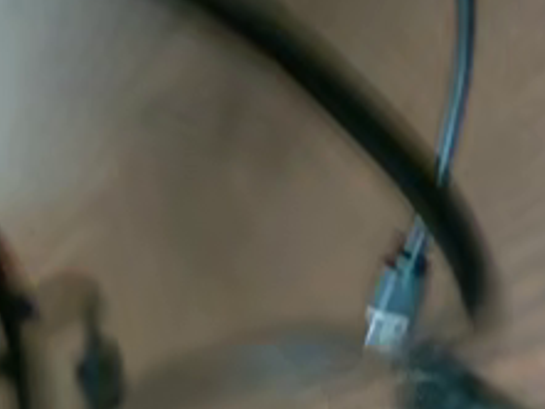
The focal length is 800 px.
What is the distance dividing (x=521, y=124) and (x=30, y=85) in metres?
0.330

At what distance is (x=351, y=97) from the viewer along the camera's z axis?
0.278 m

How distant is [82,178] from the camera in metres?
0.449

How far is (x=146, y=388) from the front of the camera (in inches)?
17.65

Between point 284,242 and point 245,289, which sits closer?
point 284,242

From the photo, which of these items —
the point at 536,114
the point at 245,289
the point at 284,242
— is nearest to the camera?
the point at 536,114

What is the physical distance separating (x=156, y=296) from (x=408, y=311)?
16.9cm

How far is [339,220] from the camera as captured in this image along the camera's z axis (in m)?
0.298

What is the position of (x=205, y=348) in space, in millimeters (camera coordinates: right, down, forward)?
(-33, 69, 388)

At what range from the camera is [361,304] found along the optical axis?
0.983 ft

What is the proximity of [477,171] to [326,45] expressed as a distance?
2.66 inches

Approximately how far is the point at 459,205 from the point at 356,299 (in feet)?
0.205

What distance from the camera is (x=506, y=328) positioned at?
25.5 cm

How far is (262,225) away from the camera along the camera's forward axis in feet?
1.090

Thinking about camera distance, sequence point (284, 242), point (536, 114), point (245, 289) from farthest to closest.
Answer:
point (245, 289) > point (284, 242) > point (536, 114)

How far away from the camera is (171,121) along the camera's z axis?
0.366 metres

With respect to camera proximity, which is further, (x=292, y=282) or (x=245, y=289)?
(x=245, y=289)

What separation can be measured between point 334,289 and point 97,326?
0.218m

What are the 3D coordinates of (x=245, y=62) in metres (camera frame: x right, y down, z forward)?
(-0.011, -0.056, 0.315)

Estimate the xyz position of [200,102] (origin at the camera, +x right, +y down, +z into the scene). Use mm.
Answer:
(-31, -44, 343)

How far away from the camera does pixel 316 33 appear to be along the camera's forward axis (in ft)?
0.926

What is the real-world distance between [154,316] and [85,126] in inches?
4.35
